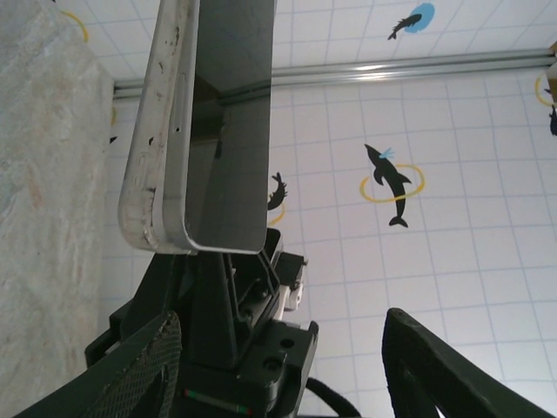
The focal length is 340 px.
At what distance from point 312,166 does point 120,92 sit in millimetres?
444

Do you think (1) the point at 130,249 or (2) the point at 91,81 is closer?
(2) the point at 91,81

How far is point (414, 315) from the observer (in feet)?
2.104

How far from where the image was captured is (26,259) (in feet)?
1.381

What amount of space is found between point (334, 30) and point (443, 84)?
290mm

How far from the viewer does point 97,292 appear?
0.579m

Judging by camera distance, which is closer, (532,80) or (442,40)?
(442,40)

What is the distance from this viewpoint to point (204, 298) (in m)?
0.132

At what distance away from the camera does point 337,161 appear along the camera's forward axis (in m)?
0.716

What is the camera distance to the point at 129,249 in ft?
2.215

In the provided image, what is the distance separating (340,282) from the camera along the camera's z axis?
65.8 cm

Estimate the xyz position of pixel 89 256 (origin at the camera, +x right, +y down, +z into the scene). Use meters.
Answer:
(-0.311, 0.075, 0.559)

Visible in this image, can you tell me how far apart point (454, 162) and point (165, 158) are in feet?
2.421

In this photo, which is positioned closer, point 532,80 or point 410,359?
point 410,359

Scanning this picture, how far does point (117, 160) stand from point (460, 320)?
76.1 cm

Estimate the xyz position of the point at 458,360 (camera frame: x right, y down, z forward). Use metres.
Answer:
(0.035, 0.029, 0.065)

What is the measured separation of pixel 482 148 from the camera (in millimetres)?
717
